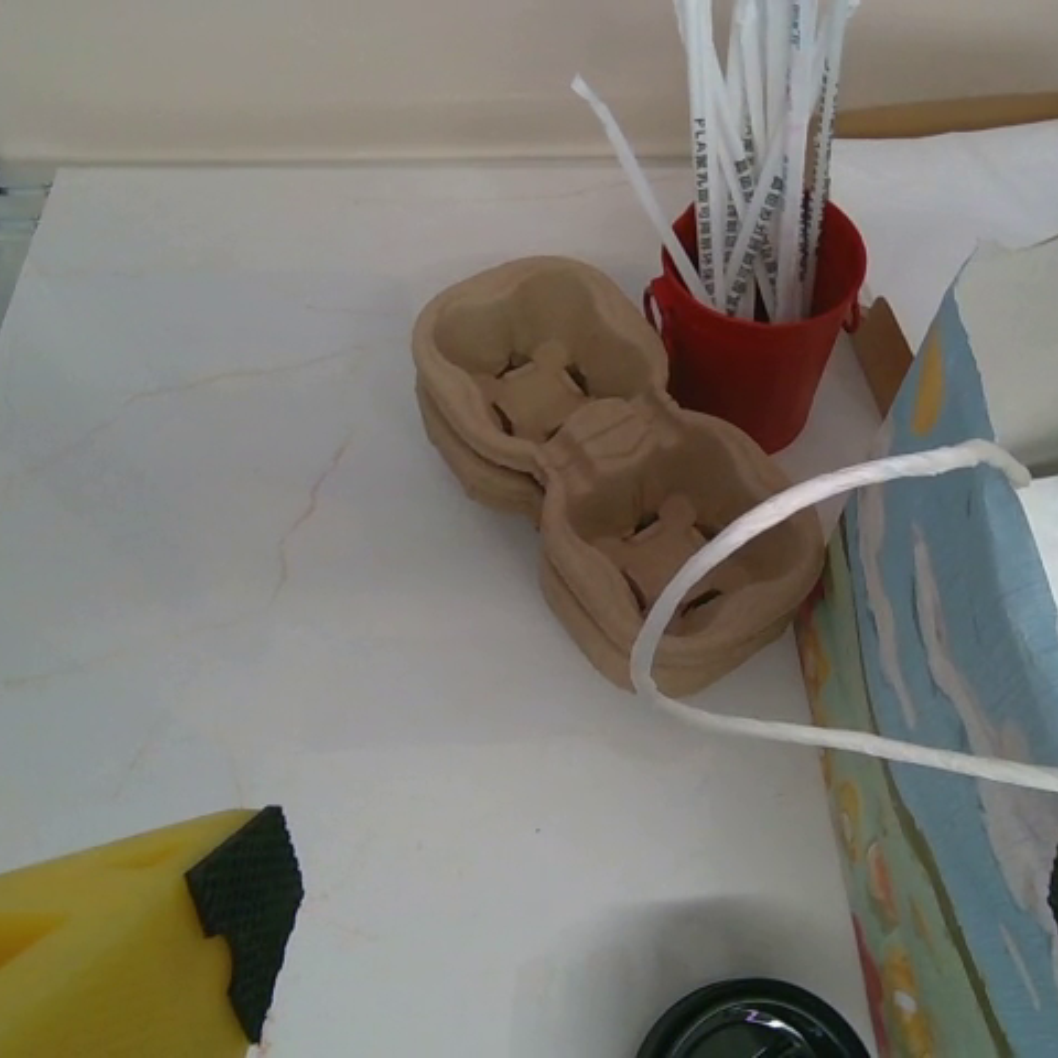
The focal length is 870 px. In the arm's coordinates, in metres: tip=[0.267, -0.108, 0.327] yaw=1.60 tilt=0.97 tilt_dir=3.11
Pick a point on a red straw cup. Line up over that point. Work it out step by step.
Red straw cup: pixel (746, 373)
Where the gripper would land: (607, 974)
Offset right in the picture ≈ 0.061 m
Offset up in the picture ≈ 0.257 m
Picture right, in the arm's axes = (cos(yaw), sin(yaw)) = (cos(1.60), sin(1.60)) = (-0.029, 1.000)
Picture up, in the arm's axes = (-sin(yaw), cos(yaw)) = (-1.000, -0.029)
Move = offset right × picture right + offset up × picture up = 0.061 × (-0.029, 1.000) + 0.257 × (-1.000, -0.029) = (-0.259, 0.054) m
New position = tip + move = (0.267, -0.108) + (-0.259, 0.054) = (0.008, -0.054) m
Length of the move = √((-0.259)² + 0.054²) = 0.265 m
Lined up to begin with (within 0.02 m)? 0.265 ≥ 0.02, so no
